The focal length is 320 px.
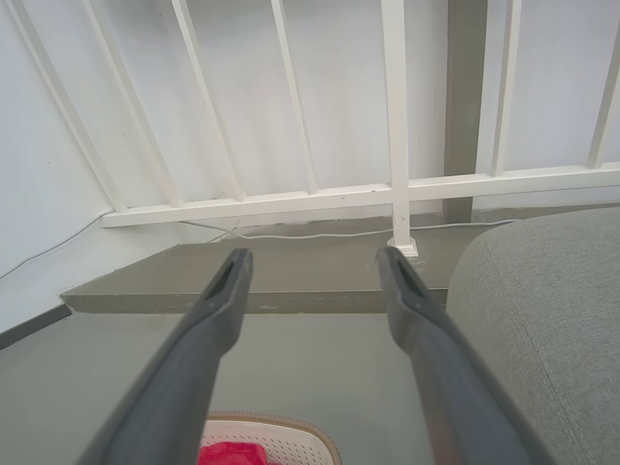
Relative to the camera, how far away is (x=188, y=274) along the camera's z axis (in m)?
0.90

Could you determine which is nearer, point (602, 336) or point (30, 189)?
point (602, 336)

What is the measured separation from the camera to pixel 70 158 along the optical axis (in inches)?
32.10

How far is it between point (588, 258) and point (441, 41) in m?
0.68

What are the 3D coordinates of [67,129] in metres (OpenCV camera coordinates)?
(-0.634, -0.269, 0.788)

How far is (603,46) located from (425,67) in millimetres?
371

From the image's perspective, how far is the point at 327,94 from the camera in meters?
0.87

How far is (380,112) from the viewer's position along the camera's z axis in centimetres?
87.7

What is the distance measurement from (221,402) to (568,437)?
0.57 m

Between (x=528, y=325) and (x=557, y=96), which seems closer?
(x=528, y=325)

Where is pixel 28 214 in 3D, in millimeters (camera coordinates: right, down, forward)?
(-757, -49, 805)

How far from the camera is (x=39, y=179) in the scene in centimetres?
79.2

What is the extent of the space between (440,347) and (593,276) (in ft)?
1.06

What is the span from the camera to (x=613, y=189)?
82.0 centimetres

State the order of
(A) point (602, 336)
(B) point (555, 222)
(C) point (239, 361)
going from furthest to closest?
(C) point (239, 361), (B) point (555, 222), (A) point (602, 336)

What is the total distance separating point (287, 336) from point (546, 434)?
56.2cm

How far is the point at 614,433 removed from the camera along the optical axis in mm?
194

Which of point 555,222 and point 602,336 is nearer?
point 602,336

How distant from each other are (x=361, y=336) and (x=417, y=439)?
0.745 feet

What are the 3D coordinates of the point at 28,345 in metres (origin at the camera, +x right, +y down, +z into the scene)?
(-0.815, 0.329, 0.862)

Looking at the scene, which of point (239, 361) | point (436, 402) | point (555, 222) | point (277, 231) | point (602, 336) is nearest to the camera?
point (436, 402)

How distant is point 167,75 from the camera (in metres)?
0.88

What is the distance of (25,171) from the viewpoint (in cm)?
76.8
